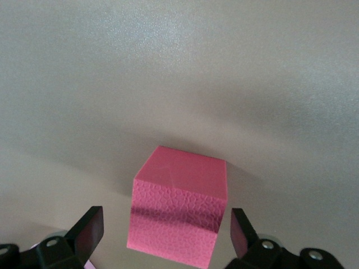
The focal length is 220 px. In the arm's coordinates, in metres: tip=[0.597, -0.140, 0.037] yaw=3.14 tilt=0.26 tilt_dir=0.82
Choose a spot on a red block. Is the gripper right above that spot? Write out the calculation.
Red block: pixel (179, 216)
Going straight down, the gripper lands at: (167, 218)
Gap right in the picture ≈ 0.013 m
Gap up in the picture ≈ 0.017 m
Picture right, in the arm's axes = (cos(yaw), sin(yaw)) = (cos(3.14), sin(3.14)) = (-1.000, 0.002)
Picture up, in the arm's axes = (-sin(yaw), cos(yaw)) = (-0.002, -1.000)
Move = gap right × picture right + gap up × picture up = 0.013 × (-1.000, 0.002) + 0.017 × (-0.002, -1.000) = (-0.013, -0.017) m
Target = tip + move = (0.597, -0.140) + (-0.013, -0.017) = (0.584, -0.157) m
Distance to move = √((-0.013)² + (-0.017)²) = 0.021 m
Lined up (within 0.02 m)? 0.021 ≥ 0.02, so no
